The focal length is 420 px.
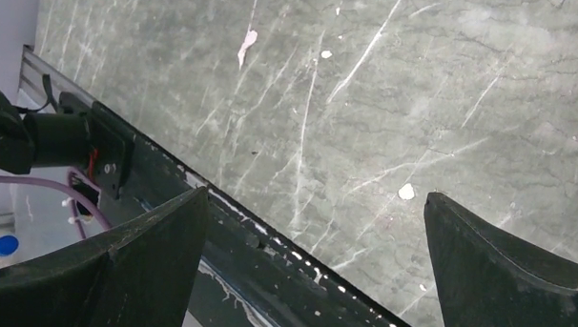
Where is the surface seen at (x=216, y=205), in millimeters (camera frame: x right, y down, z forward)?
(-62, 36, 366)

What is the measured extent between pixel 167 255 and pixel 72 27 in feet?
1.851

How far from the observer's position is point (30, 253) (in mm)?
697

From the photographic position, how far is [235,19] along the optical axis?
1.112 ft

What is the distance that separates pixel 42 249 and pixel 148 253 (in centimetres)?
65.5

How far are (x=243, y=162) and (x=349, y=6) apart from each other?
14.7cm

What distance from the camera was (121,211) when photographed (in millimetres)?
480

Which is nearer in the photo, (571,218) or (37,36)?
(571,218)

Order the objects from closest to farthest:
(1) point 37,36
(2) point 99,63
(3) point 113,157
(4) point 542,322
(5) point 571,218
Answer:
(4) point 542,322
(5) point 571,218
(3) point 113,157
(2) point 99,63
(1) point 37,36

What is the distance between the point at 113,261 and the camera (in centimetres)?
9.0

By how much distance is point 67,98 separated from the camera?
57.3 cm

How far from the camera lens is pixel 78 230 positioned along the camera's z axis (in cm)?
55.8

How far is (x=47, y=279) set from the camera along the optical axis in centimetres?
7.4

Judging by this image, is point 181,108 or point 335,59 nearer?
point 335,59

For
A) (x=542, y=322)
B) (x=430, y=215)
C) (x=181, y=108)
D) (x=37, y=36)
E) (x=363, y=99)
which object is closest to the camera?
(x=542, y=322)

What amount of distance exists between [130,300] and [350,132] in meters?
0.188

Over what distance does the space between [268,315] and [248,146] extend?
13.0cm

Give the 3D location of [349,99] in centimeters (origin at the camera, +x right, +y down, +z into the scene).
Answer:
(3.9, -4.1, 26.2)

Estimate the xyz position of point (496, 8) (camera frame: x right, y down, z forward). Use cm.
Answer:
(10.5, -7.9, 19.6)

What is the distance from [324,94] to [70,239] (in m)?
0.461

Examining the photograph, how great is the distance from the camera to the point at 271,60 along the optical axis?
312mm

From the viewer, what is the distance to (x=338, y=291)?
275mm

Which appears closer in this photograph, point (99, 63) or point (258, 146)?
point (258, 146)
